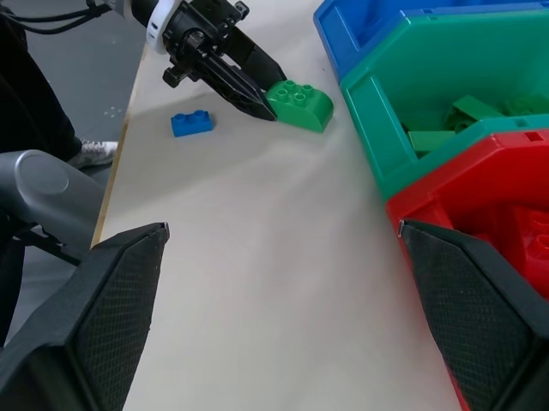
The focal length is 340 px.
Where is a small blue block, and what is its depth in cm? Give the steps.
Position in the image: (185, 124)
Edge pixels: (171, 126), (210, 119)
Span in the image = sqrt((210 - 171)**2 + (126 - 119)**2) = 40 px
True span ~ 3.2 cm
Distance from the camera = focal length * true span / span in the image = 340 * 3.2 / 40 = 27.2 cm
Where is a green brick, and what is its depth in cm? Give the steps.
Position in the image: (300, 106)
Edge pixels: (267, 96), (332, 113)
Span in the image = sqrt((332 - 267)**2 + (113 - 96)**2) = 67 px
True span ~ 5.7 cm
Distance from the camera = focal length * true span / span in the image = 340 * 5.7 / 67 = 28.9 cm
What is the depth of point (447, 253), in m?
0.079
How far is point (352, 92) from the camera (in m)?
0.261
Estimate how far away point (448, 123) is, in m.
0.269
